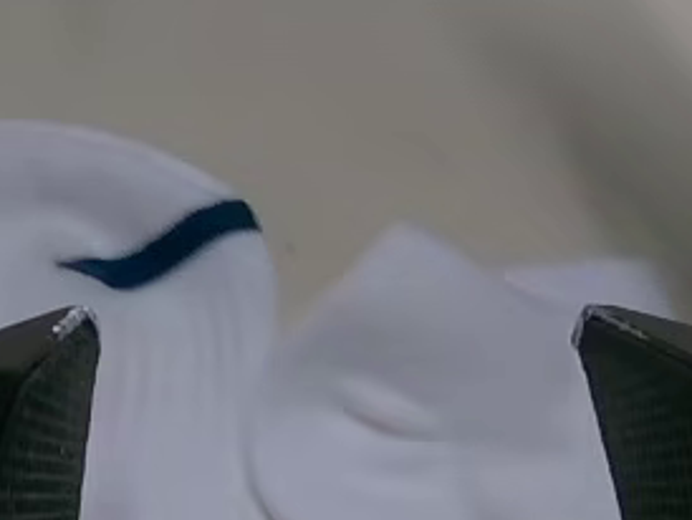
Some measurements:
From the lens, the point at x=660, y=387 is about 9.0 centimeters away.
The point at x=218, y=498 appears at a camera distance of 15.3 centimeters.
For the point at x=102, y=304 versus the point at x=44, y=16, closer to the camera is the point at x=102, y=304.
The segment joining the point at x=400, y=387 and the point at x=44, y=16 has a length of 10.9 centimeters.
A straight line from the point at x=339, y=455 to the point at x=660, y=387 would be 8.3 centimeters long.
Relative to the camera, the point at x=51, y=256 sits at a depth of 17.0 centimeters.
